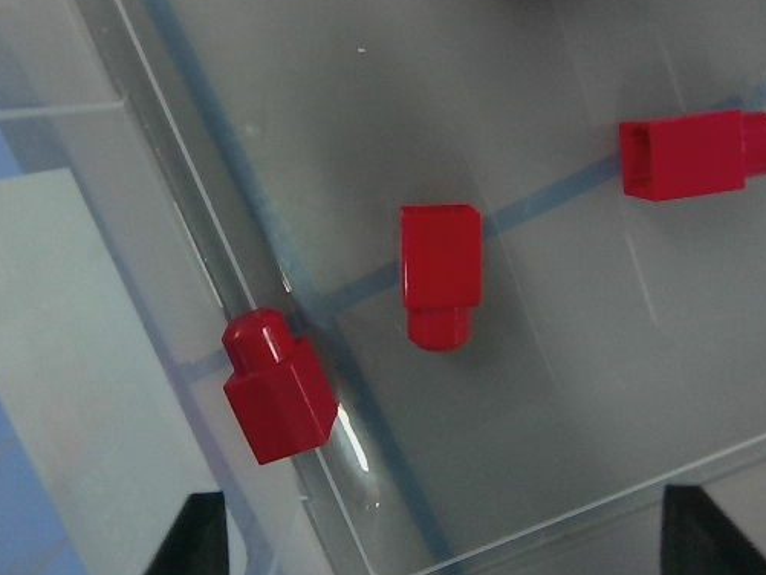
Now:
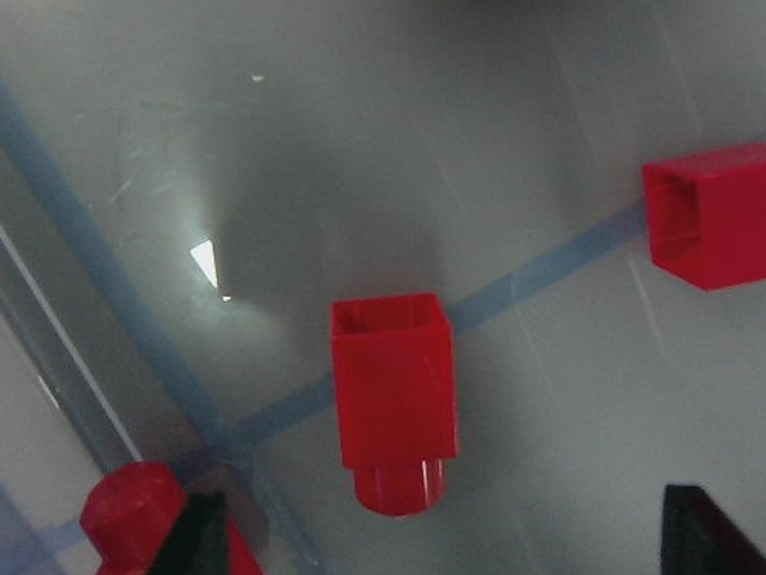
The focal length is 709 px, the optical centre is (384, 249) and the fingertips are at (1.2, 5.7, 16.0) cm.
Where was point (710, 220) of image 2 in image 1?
[658, 155]
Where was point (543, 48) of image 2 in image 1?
[557, 42]
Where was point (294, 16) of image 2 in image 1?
[388, 11]
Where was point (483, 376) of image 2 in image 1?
[501, 270]
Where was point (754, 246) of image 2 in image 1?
[688, 174]
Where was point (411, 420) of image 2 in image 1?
[451, 277]
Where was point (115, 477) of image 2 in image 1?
[245, 316]
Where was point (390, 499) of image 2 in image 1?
[432, 337]
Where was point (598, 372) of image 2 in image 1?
[585, 272]
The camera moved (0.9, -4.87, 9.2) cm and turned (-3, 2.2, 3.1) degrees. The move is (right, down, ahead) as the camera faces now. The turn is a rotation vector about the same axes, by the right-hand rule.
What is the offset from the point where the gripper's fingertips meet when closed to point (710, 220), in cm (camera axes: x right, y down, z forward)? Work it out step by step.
Same point in image 1: (658, 155)
Lens distortion: small
With the camera's turn undone = (658, 155) rotated by (3, -2.2, -3.1) degrees = (623, 105)
Disparity in y = 105 - 220 = -115 px
Pixels from centre = 105 - 249 = -144 px
Depth = (focal length · move down - pixels from centre · move ahead) / disparity = (709 · (-4.87) - (-144) · 9.2) / (-115) = (-3452.83 - (-1324.8)) / (-115) = -2128.03 / (-115) = 18.5 cm
Right of the camera = (x - centre x) · depth / focal length = (710 - 384) · 18.5 / 709 = 8.5 cm
Down from the camera = (y - centre y) · depth / focal length = (220 - 249) · 18.5 / 709 = -0.8 cm
Offset = (right, down, depth) - fingertips = (8.5, -0.8, 18.5) - (1.2, 5.7, 16.0) = (7.3, -6.5, 2.5) cm
Between the fingers? no
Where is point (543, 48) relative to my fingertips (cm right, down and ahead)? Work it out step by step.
Same point in image 1: (557, 42)
Lens distortion: small
With the camera's turn undone = (557, 42) rotated by (3, -2.2, -3.1) degrees = (519, -5)
Disparity in y = -5 - 48 = -53 px
Pixels from centre = -5 - 249 = -254 px
Depth = (focal length · move down - pixels from centre · move ahead) / disparity = (709 · (-4.87) - (-254) · 9.2) / (-53) = (-3452.83 - (-2336.8)) / (-53) = -1116.03 / (-53) = 21.1 cm
Right of the camera = (x - centre x) · depth / focal length = (543 - 384) · 21.1 / 709 = 4.7 cm
Down from the camera = (y - centre y) · depth / focal length = (48 - 249) · 21.1 / 709 = -6.0 cm
Offset = (right, down, depth) - fingertips = (4.7, -6.0, 21.1) - (1.2, 5.7, 16.0) = (3.5, -11.7, 5.1) cm
Between the fingers? no
